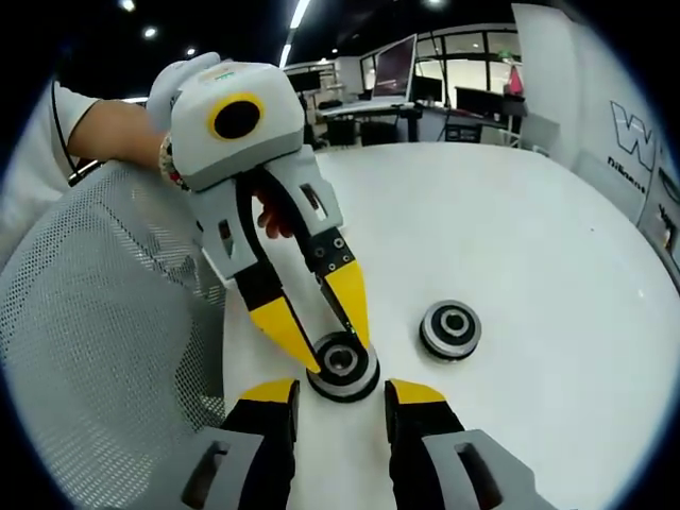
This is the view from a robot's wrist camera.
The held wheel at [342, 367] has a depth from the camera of 12.1 cm.
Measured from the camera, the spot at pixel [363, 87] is 315.0 cm away.
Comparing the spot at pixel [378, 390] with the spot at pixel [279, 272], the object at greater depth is the spot at pixel [279, 272].
